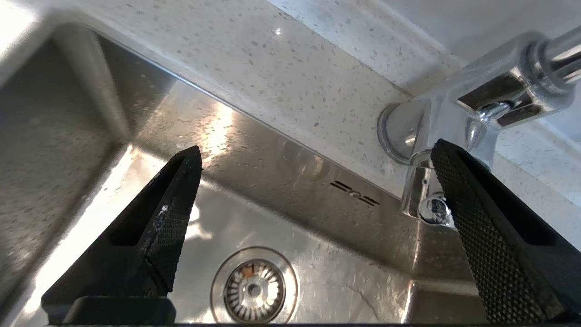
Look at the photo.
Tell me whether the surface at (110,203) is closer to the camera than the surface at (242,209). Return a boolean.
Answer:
True
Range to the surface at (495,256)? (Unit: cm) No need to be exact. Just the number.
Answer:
8
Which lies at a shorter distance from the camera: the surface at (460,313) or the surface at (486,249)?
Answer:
surface at (486,249)
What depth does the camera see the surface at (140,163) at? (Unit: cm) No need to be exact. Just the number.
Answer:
36
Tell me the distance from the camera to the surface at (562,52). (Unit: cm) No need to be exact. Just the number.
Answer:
19
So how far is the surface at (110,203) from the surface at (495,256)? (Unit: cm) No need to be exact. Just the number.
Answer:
38
